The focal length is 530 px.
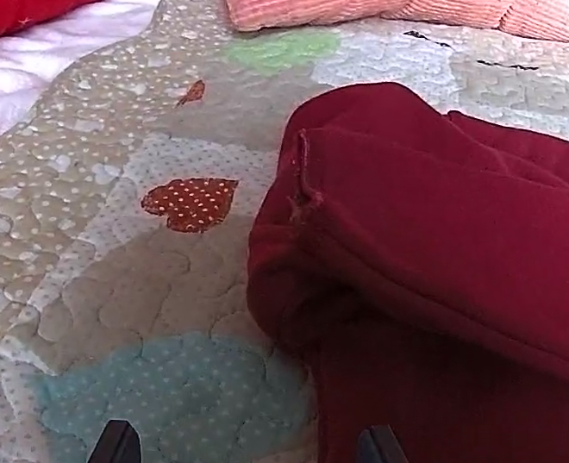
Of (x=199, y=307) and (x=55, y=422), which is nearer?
(x=55, y=422)

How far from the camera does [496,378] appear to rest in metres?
0.159

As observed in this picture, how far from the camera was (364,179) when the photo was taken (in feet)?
0.601

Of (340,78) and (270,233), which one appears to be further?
(340,78)

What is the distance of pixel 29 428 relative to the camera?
14.7 cm

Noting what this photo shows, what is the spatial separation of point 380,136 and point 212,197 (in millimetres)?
86

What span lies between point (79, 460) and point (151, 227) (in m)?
0.115

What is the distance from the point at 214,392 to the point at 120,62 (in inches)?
10.74

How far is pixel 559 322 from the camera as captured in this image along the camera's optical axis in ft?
0.532

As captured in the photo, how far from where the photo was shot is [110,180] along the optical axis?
10.04 inches

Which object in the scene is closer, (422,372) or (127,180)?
(422,372)

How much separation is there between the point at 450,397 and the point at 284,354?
0.194 ft

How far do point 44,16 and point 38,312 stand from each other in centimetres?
37.5

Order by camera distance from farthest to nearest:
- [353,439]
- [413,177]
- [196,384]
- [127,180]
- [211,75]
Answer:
1. [211,75]
2. [127,180]
3. [413,177]
4. [196,384]
5. [353,439]

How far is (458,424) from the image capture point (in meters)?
0.147

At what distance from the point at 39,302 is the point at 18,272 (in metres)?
0.021

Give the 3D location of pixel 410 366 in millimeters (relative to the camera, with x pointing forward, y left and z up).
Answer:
(160, -40, -41)

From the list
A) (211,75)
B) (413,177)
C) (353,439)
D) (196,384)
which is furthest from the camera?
(211,75)

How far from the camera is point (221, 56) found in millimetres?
365

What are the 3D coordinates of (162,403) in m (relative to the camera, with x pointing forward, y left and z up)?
(0.161, 0.039, -0.055)

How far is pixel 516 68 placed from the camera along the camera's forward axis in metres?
0.402

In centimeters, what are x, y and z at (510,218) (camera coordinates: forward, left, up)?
(19.2, -8.7, 0.7)

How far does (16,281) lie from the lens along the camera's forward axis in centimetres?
19.5
